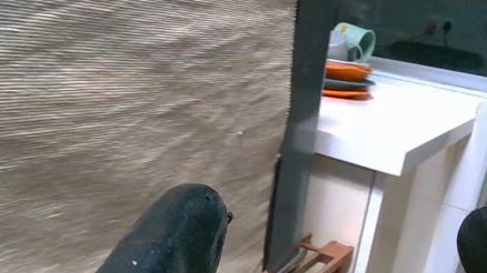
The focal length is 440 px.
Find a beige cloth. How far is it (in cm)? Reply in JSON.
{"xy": [126, 43], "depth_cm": 24.1}
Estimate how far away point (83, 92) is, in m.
0.23
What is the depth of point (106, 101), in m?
0.24
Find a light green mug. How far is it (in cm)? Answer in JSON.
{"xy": [360, 39], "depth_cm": 93.4}
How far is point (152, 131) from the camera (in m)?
0.27
